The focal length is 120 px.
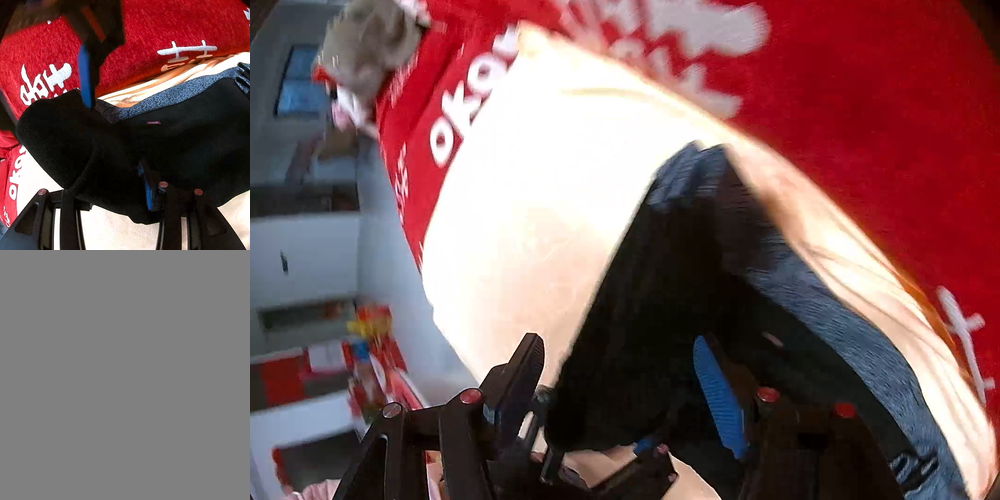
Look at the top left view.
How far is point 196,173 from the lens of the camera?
0.417ft

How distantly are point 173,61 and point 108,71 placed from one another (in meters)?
0.14

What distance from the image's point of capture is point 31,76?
206 millimetres

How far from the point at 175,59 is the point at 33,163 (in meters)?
0.47

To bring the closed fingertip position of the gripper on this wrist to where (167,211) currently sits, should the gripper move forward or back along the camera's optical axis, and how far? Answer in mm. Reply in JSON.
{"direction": "back", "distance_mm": 78}

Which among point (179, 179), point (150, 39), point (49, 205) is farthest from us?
point (150, 39)

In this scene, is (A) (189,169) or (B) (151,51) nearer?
(A) (189,169)

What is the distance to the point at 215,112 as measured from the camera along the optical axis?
155mm

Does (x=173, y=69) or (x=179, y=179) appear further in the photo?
(x=173, y=69)

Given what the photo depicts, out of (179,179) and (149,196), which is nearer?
(149,196)

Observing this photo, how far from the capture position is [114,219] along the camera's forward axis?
0.14m

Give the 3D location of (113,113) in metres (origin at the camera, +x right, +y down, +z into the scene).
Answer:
(-0.020, -0.021, 0.215)

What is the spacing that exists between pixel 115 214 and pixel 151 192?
12.0 cm

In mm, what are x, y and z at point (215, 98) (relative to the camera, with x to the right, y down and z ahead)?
(161, -49, 162)

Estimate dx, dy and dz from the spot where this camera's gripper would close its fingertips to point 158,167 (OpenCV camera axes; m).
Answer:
(0.051, 0.016, 0.022)

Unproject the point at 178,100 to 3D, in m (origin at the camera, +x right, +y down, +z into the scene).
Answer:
(0.093, -0.044, 0.190)

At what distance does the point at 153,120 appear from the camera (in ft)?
0.62

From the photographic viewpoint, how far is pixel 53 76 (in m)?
0.22

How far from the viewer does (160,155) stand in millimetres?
159

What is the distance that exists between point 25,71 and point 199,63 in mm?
416

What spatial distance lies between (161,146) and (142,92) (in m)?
0.13

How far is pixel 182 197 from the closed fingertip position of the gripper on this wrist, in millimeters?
80

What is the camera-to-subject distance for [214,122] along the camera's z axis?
150 millimetres

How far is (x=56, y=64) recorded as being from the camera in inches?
7.92

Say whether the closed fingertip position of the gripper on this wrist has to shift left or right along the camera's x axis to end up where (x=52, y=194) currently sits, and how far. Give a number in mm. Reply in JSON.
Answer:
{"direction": "left", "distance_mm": 48}

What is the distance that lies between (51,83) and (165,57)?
0.844 ft

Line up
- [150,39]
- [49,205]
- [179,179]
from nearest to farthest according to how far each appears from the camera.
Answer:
1. [49,205]
2. [179,179]
3. [150,39]
